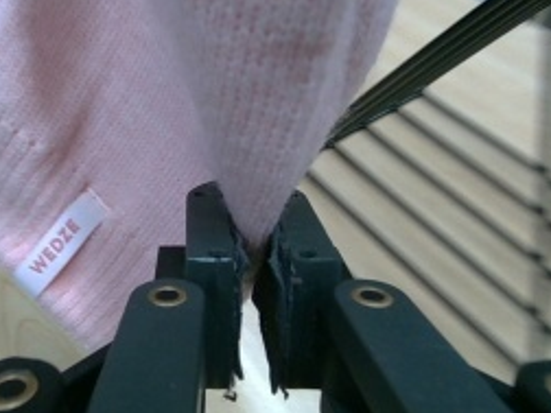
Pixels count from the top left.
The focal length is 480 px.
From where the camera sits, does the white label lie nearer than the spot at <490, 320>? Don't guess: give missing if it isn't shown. yes
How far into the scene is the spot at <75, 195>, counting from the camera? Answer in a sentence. That's 14.6 centimetres.
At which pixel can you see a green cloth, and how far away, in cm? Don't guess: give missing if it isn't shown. missing
